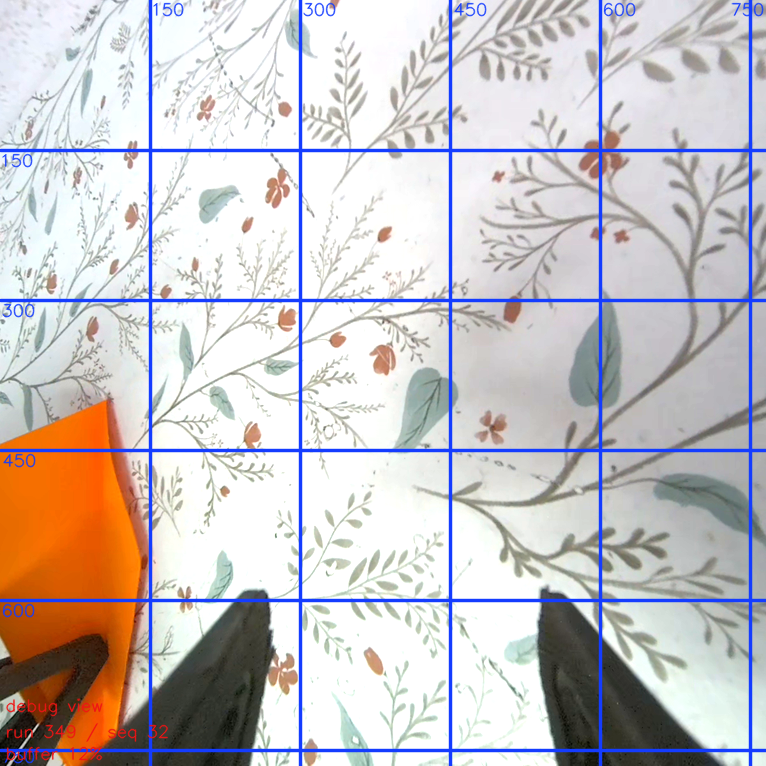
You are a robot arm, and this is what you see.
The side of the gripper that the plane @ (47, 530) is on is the left.
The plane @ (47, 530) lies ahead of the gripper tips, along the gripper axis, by 0.110 meters.
